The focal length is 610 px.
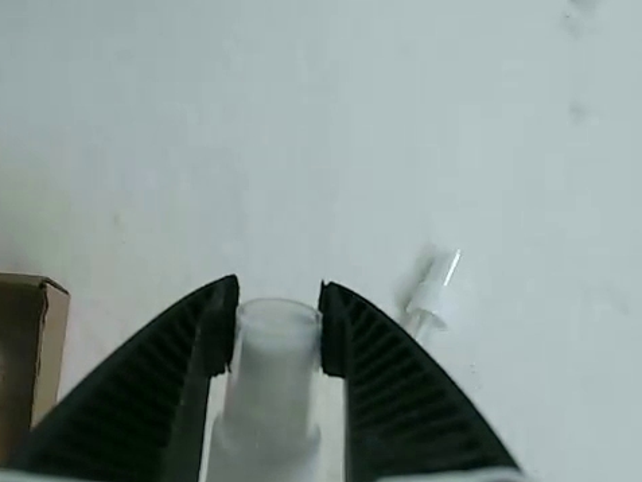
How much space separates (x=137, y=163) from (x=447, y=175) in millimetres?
199

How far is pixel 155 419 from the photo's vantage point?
97mm

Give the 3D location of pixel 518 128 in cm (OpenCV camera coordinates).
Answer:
(13.6, -7.7, 42.3)

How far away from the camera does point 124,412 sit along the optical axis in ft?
0.317

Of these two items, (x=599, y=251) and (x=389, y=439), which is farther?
(x=599, y=251)

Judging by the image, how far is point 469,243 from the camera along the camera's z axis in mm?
391

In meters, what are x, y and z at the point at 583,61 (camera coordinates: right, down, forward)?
(0.190, -0.131, 0.448)

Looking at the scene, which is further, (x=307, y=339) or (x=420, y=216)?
(x=420, y=216)

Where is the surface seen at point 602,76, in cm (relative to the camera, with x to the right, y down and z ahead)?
(20.3, -11.9, 44.7)

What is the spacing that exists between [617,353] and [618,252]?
66 mm

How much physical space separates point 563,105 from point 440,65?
0.299 ft

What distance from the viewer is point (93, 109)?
1.228ft

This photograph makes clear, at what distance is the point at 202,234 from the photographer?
362mm

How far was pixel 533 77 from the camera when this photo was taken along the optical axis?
438 mm

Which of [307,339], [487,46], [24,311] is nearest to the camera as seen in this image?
[307,339]

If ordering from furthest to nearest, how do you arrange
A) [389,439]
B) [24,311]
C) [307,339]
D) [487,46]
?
[487,46] → [24,311] → [307,339] → [389,439]

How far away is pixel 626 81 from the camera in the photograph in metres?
0.448

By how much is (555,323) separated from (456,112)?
0.153 metres

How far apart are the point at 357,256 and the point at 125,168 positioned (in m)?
0.152

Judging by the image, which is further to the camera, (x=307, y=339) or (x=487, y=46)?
(x=487, y=46)

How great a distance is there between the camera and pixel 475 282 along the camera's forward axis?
0.383m

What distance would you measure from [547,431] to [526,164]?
17.1cm

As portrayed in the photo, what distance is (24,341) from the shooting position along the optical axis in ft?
1.010
